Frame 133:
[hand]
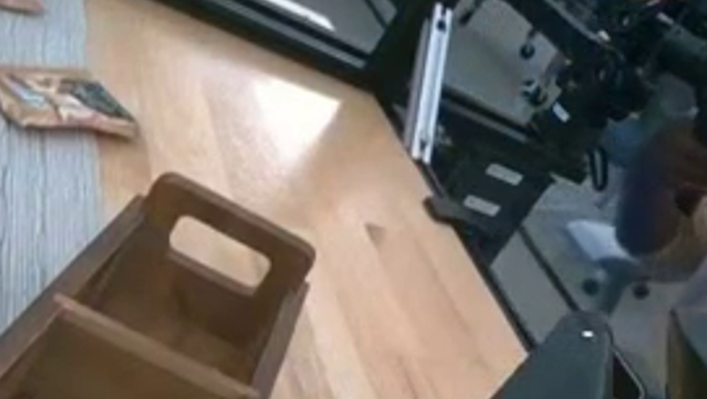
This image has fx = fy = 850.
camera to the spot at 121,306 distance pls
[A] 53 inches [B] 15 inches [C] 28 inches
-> B
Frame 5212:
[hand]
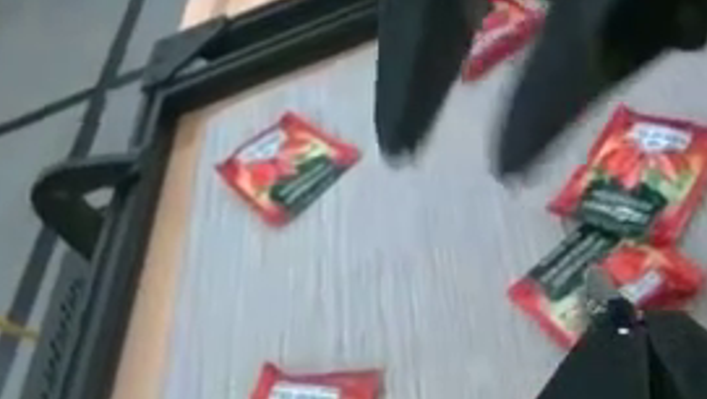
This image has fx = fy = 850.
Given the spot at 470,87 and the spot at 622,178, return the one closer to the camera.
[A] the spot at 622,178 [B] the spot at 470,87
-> A
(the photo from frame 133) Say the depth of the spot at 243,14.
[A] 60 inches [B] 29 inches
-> B
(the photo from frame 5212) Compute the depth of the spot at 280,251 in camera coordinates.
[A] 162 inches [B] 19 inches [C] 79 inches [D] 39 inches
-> B
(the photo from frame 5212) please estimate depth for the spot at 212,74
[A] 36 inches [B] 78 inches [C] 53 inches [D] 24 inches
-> D
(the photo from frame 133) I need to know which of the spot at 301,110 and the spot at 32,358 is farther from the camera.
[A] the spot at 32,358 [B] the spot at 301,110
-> B
